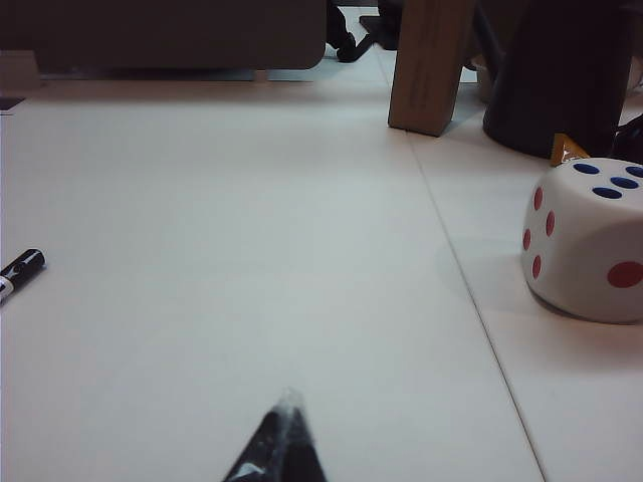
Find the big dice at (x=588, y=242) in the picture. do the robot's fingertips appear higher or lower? In the picture, the robot's fingertips appear lower than the big dice at (x=588, y=242).
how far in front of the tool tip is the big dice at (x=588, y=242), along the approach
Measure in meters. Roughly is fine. That'd be 0.17 m.
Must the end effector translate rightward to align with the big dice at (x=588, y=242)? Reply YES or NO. YES.
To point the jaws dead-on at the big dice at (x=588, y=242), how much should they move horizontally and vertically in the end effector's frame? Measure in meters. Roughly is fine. It's 0.16 m to the right and 0.06 m down in the gripper's frame.
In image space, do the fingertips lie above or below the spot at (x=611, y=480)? The fingertips appear above the spot at (x=611, y=480) in the photo.
